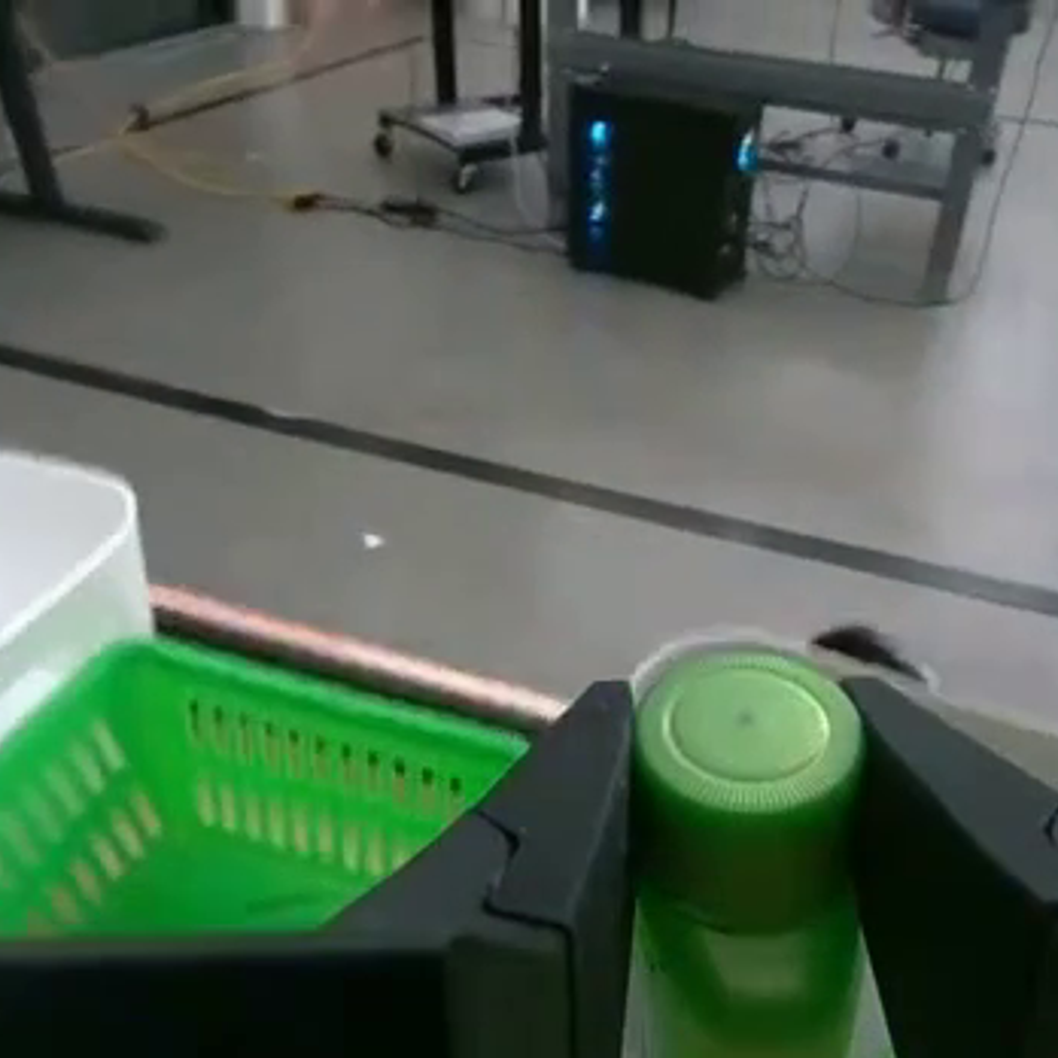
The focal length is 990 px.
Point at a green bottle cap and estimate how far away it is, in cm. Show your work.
Pixel: (746, 719)
Edges: (749, 652), (749, 928)
Apparent size = 928 − 652 = 276 px
Real size ≈ 2.5 cm
Depth = focal length × real size ÷ apparent size = 990 × 2.5 ÷ 276 = 9.0 cm
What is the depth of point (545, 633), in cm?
161.2
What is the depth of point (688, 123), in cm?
246.7
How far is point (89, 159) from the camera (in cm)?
330.3
